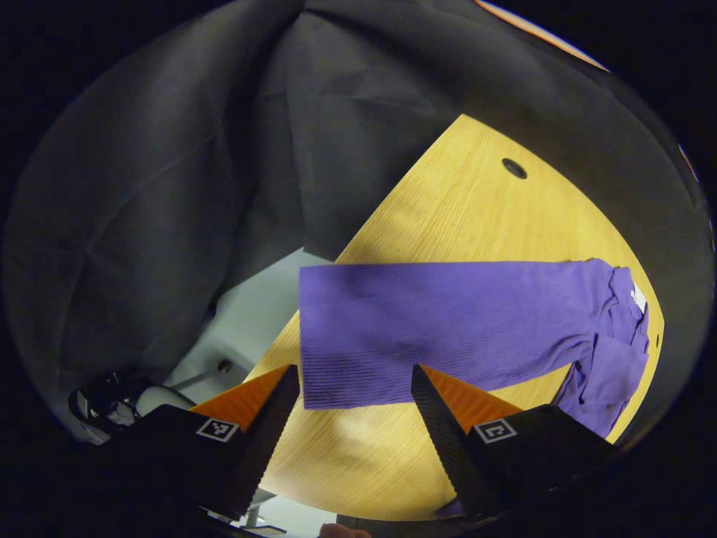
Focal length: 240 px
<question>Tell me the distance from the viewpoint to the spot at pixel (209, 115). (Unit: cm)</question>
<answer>The camera is 29.8 cm from the spot at pixel (209, 115).</answer>
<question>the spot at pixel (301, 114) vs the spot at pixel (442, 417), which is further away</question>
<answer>The more distant is the spot at pixel (301, 114).</answer>
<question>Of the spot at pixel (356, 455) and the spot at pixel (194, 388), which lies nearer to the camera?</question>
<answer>The spot at pixel (356, 455) is closer.</answer>
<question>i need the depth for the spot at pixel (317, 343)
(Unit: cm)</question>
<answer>Estimated at 17.7 cm.</answer>
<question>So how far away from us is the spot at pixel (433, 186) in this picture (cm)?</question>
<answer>About 27.3 cm.</answer>
